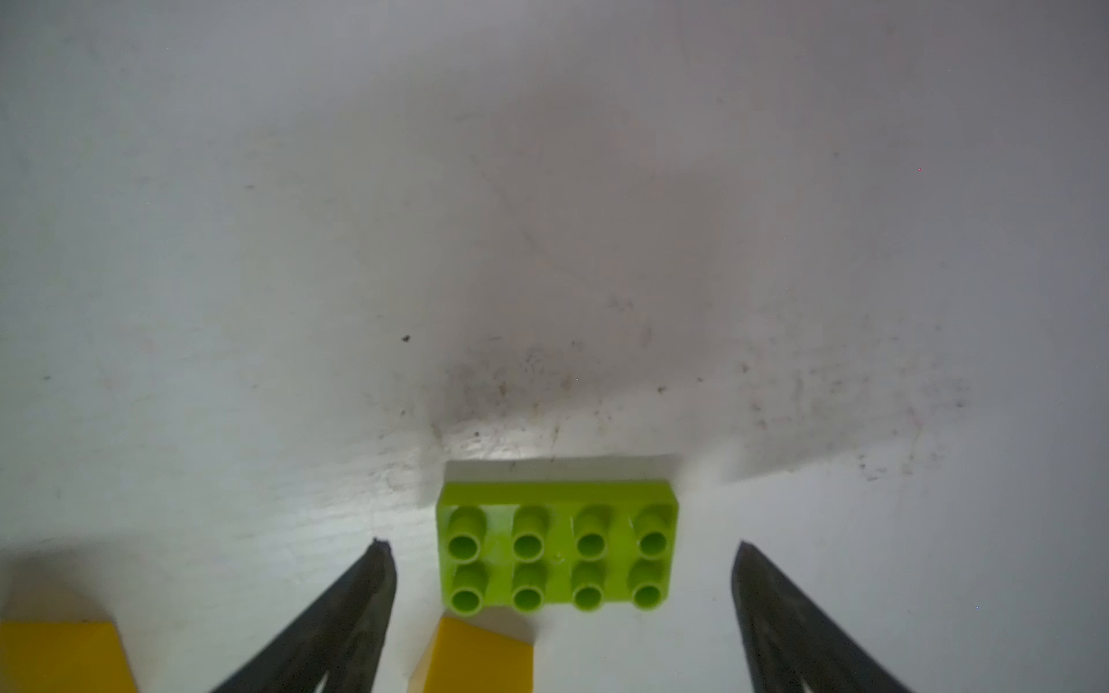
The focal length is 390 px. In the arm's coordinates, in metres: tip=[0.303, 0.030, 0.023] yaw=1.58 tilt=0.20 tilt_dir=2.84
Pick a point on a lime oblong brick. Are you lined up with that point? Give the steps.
Lime oblong brick: at (557, 547)
Going straight down, the gripper lands at: (556, 537)
Offset right in the image ≈ 0.000 m
Offset up in the image ≈ -0.003 m
Image right, in the arm's axes = (cos(yaw), sin(yaw)) = (cos(1.58), sin(1.58)) = (-0.009, 1.000)
Image up, in the arm's axes = (-sin(yaw), cos(yaw)) = (-1.000, -0.009)
Move = offset right × image right + offset up × image up = 0.000 × (-0.009, 1.000) + (-0.003) × (-1.000, -0.009) = (0.003, 0.000) m
Goal = tip + move = (0.303, 0.030) + (0.003, 0.000) = (0.306, 0.030) m
Length of the move = √(0.003² + 0.000²) = 0.003 m
Lined up (within 0.02 m)? 0.003 < 0.02, so yes
